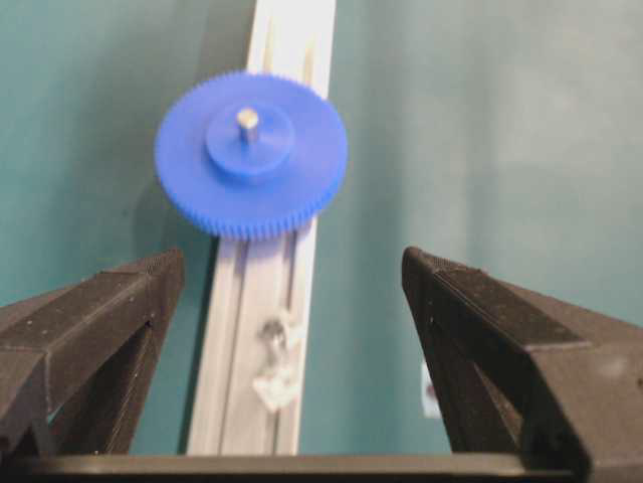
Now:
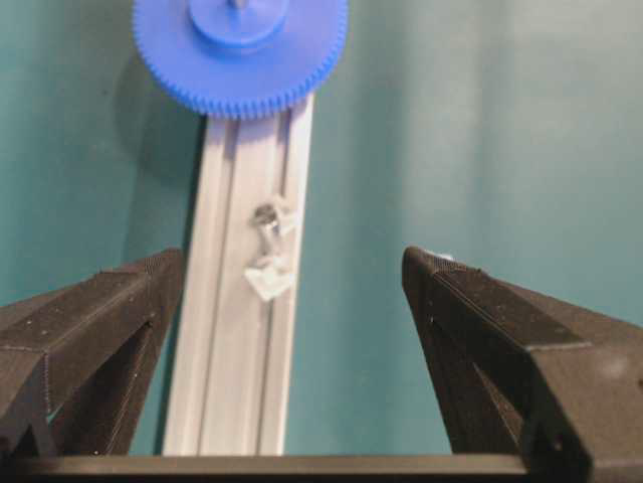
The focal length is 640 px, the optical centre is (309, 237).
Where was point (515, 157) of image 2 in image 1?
[507, 274]
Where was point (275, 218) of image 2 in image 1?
[282, 332]
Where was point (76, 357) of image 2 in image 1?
on the gripper
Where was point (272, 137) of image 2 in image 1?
[279, 256]
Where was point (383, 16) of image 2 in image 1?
[380, 146]
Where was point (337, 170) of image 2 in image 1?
[339, 286]
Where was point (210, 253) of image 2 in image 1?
[219, 365]
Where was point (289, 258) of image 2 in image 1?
[295, 370]
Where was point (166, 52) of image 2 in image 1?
[184, 180]
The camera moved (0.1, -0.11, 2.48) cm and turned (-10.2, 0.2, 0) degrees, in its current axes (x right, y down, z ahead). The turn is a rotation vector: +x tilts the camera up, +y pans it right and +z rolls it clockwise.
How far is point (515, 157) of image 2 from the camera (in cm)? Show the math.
In image 1: (507, 274)
Lens distortion: small
Without the rotation = (507, 274) rotated by (10.2, -0.2, 0) degrees = (506, 160)
Parallax in x = 506 − 515 = -9 px, too small to triangulate
Estimated depth ≈ 39.6 cm
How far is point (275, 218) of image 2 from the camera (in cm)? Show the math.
In image 1: (282, 332)
Lens distortion: small
Without the rotation = (282, 332) rotated by (10.2, -0.2, 0) degrees = (280, 217)
Parallax in x = 280 − 275 = 5 px, too small to triangulate
Estimated depth ≈ 30.2 cm
